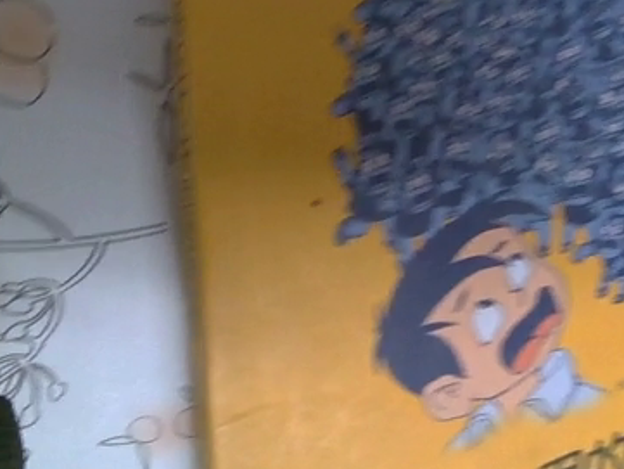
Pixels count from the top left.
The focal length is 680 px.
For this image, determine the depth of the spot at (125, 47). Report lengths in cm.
Around 11.2 cm.

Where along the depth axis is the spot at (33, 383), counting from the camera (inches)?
It's roughly 4.8 in from the lens.

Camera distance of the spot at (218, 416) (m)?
About 0.122 m from the camera.

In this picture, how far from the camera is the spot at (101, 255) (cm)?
The depth is 12.1 cm.

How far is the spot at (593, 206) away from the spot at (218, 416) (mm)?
Straight line: 87 mm.

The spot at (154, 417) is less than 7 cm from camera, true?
nope

